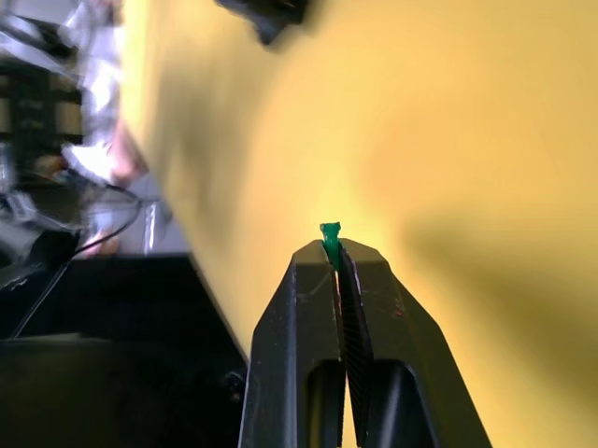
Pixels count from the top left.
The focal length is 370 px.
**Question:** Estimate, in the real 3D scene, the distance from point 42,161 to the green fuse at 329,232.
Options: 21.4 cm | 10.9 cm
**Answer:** 21.4 cm

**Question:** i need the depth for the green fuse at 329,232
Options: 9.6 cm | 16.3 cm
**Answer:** 9.6 cm

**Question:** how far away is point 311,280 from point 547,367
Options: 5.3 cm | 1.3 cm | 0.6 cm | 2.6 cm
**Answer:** 5.3 cm

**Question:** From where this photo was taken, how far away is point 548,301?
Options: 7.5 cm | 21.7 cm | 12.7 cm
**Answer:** 7.5 cm

